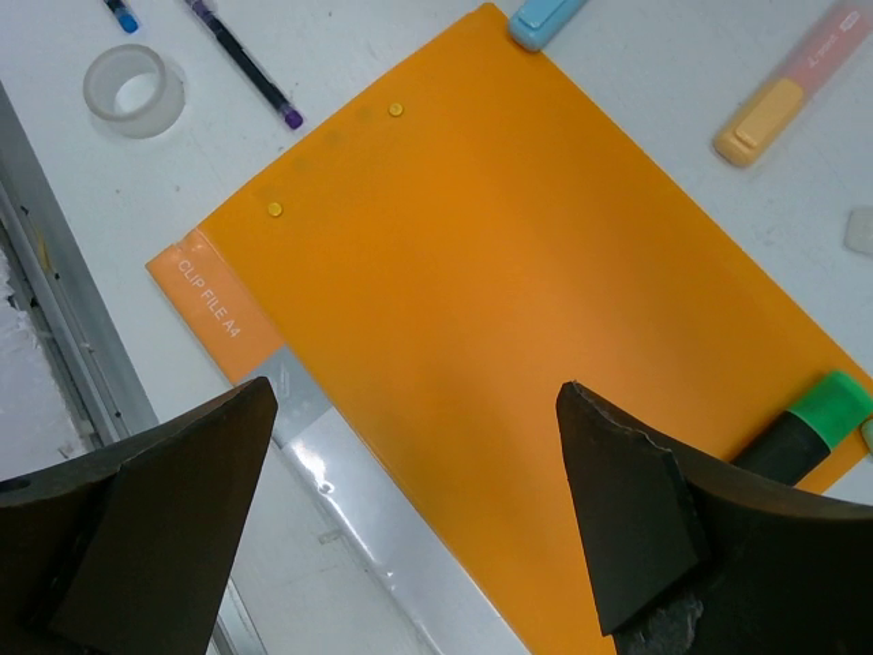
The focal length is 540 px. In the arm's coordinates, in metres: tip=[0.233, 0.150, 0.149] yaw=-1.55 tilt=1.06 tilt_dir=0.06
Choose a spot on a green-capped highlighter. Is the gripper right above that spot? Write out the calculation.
Green-capped highlighter: pixel (805, 425)
Spot straight below the gripper: (442, 411)
Gap right in the image ≈ 0.172 m
Gap up in the image ≈ -0.007 m
Image right, in the arm's axes = (cos(yaw), sin(yaw)) = (cos(-1.55), sin(-1.55)) = (0.021, -1.000)
Image up, in the arm's axes = (-sin(yaw), cos(yaw)) = (1.000, 0.021)
Move = gap right × image right + gap up × image up = 0.172 × (0.021, -1.000) + (-0.007) × (1.000, 0.021) = (-0.003, -0.172) m
New position = tip + move = (0.233, 0.150) + (-0.003, -0.172) = (0.230, -0.022) m
Distance to move = √((-0.003)² + (-0.172)²) = 0.172 m
Lined up (within 0.02 m)? 0.172 ≥ 0.02, so no
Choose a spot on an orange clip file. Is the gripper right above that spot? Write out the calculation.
Orange clip file: pixel (520, 315)
Spot straight below the gripper: (442, 411)
Gap right in the image ≈ 0.040 m
Gap up in the image ≈ 0.049 m
Image right, in the arm's axes = (cos(yaw), sin(yaw)) = (cos(-1.55), sin(-1.55)) = (0.021, -1.000)
Image up, in the arm's axes = (-sin(yaw), cos(yaw)) = (1.000, 0.021)
Move = gap right × image right + gap up × image up = 0.040 × (0.021, -1.000) + 0.049 × (1.000, 0.021) = (0.050, -0.039) m
New position = tip + move = (0.233, 0.150) + (0.050, -0.039) = (0.283, 0.111) m
Distance to move = √(0.050² + (-0.039)²) = 0.063 m
Lined up (within 0.02 m)? 0.063 ≥ 0.02, so no
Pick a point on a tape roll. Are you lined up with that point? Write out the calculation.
Tape roll: pixel (134, 90)
Spot straight below the gripper: (442, 411)
Gap right in the image ≈ -0.191 m
Gap up in the image ≈ 0.195 m
Image right, in the arm's axes = (cos(yaw), sin(yaw)) = (cos(-1.55), sin(-1.55)) = (0.021, -1.000)
Image up, in the arm's axes = (-sin(yaw), cos(yaw)) = (1.000, 0.021)
Move = gap right × image right + gap up × image up = -0.191 × (0.021, -1.000) + 0.195 × (1.000, 0.021) = (0.191, 0.195) m
New position = tip + move = (0.233, 0.150) + (0.191, 0.195) = (0.424, 0.345) m
Distance to move = √(0.191² + 0.195²) = 0.273 m
Lined up (within 0.02 m)? 0.273 ≥ 0.02, so no
